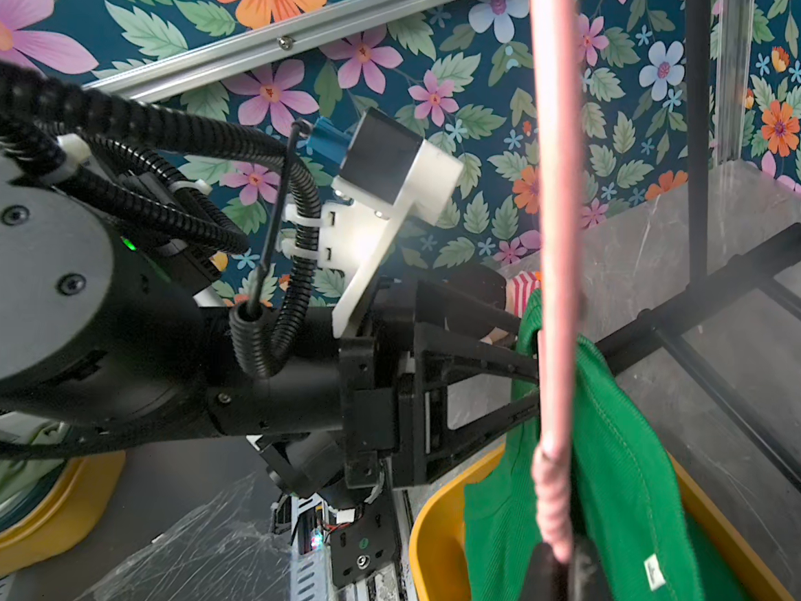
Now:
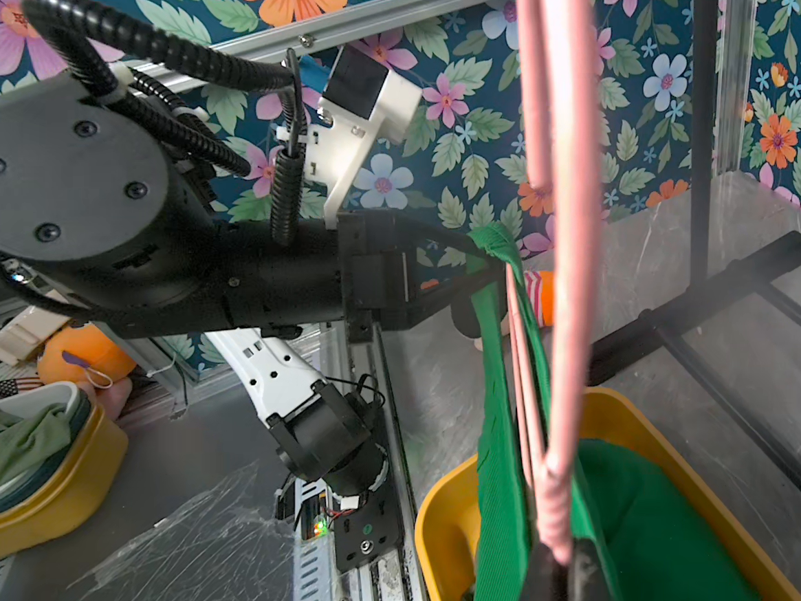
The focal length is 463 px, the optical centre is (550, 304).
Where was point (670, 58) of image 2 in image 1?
[666, 45]
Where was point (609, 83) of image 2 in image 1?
[603, 74]
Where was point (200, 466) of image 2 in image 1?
[197, 479]
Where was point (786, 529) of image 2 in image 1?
[791, 538]
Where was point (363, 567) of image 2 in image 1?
[360, 582]
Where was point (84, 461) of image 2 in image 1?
[79, 480]
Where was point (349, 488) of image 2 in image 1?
[345, 502]
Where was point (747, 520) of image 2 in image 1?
[750, 529]
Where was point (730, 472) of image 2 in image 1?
[733, 478]
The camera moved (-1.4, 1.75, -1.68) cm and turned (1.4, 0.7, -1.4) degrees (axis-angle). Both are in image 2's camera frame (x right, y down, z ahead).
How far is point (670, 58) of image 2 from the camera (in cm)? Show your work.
Match in image 1: (666, 45)
Lens distortion: small, but non-square pixels can throw off triangulation
Estimated depth ≈ 79.0 cm
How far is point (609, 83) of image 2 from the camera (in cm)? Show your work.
Match in image 1: (603, 74)
Lens distortion: small, but non-square pixels can throw off triangulation
Estimated depth ≈ 77.6 cm
